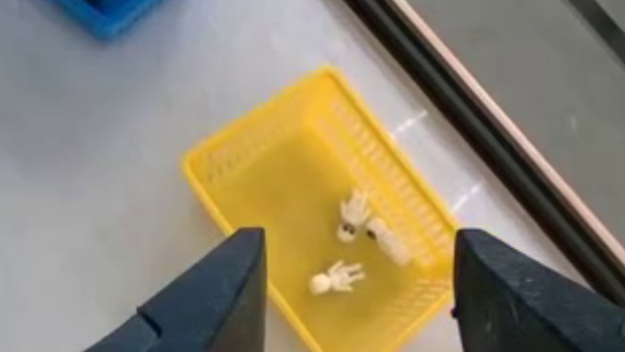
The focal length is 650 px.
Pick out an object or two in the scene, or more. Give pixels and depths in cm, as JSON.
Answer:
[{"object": "yellow basket", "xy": [258, 180], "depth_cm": 41.5}]

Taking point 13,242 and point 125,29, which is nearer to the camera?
point 13,242

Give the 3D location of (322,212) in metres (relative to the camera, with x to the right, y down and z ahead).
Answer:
(0.006, 0.023, 0.420)

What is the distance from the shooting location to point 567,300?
0.080 meters

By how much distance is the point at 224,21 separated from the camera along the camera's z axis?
0.449 metres

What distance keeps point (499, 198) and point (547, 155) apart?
1.139 m

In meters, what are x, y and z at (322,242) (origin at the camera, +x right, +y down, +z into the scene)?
(0.006, 0.041, 0.414)

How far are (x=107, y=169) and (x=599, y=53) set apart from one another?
1.562 metres

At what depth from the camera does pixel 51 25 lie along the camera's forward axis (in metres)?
0.417

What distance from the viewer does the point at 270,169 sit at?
419 mm

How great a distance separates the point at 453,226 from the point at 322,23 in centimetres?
18.4

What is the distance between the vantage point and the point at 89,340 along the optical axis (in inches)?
14.45

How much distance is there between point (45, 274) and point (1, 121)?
97 millimetres

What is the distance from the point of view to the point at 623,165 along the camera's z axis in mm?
1569

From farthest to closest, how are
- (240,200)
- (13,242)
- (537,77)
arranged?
(537,77), (240,200), (13,242)

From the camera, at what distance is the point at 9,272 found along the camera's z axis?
0.367 meters

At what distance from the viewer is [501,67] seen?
5.129 feet

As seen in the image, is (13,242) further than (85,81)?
No
